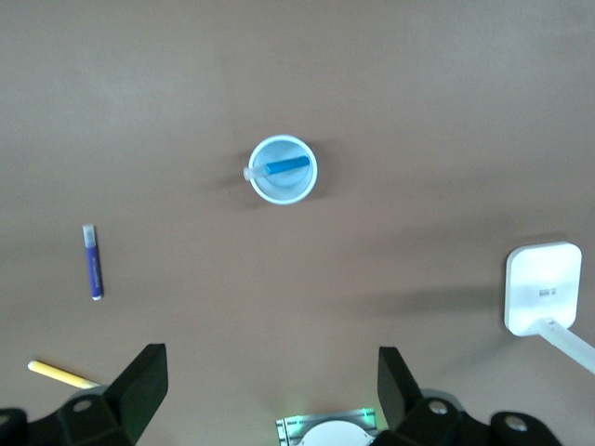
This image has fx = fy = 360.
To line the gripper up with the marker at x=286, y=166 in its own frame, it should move 4 millimetres to the left and 101 millimetres up.
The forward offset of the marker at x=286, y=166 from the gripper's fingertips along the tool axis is 364 millimetres.
